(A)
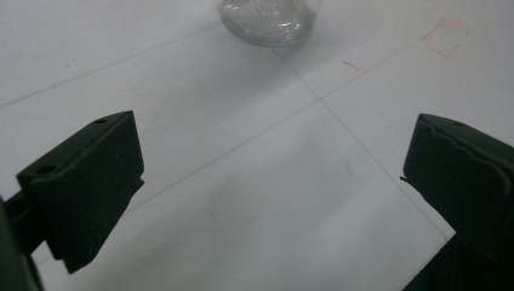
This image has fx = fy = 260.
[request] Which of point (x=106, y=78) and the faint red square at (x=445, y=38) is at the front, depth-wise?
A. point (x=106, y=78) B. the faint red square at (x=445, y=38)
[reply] A
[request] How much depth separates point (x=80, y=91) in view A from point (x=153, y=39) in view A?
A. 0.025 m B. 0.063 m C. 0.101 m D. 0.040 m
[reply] A
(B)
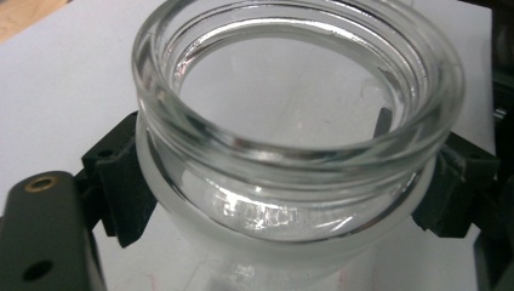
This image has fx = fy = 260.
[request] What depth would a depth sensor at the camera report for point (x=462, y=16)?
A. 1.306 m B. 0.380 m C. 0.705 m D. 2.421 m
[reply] B
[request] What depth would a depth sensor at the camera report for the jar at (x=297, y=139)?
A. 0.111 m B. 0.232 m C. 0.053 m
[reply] B
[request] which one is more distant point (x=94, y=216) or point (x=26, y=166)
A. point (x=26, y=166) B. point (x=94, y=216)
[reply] A
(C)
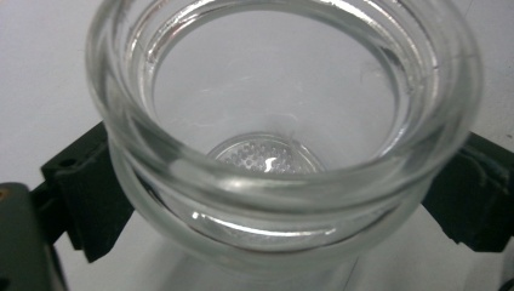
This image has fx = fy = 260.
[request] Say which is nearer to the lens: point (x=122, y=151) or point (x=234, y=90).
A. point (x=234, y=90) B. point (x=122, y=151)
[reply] B
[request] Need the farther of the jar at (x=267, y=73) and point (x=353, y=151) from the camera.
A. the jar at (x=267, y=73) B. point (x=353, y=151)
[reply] A
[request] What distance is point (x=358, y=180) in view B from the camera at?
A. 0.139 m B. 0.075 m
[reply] B
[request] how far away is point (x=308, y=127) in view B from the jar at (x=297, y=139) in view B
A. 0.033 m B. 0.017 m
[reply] B
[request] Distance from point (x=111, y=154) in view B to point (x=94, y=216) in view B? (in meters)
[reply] 0.018 m
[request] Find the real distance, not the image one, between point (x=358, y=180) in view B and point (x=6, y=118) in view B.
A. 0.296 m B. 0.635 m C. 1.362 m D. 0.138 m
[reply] A
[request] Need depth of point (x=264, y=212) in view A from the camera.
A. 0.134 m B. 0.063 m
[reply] A
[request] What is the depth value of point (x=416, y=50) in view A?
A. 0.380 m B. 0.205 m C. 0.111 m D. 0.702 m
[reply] B
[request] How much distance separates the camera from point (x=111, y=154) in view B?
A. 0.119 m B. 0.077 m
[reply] B
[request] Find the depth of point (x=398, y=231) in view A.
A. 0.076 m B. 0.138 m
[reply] B
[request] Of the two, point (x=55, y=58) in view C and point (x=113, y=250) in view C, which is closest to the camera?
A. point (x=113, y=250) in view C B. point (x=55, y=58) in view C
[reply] A
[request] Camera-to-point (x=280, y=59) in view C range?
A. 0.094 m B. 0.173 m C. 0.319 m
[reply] B
